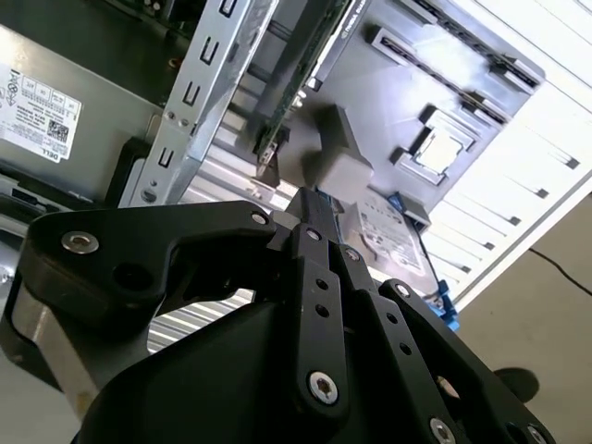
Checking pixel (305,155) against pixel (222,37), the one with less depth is pixel (222,37).
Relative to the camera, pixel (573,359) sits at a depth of 174.8 cm.
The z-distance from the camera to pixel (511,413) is 8.0 cm.
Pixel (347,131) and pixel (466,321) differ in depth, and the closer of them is pixel (347,131).
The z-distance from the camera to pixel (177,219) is 9.1 cm.
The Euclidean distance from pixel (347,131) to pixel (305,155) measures 9.8 cm.
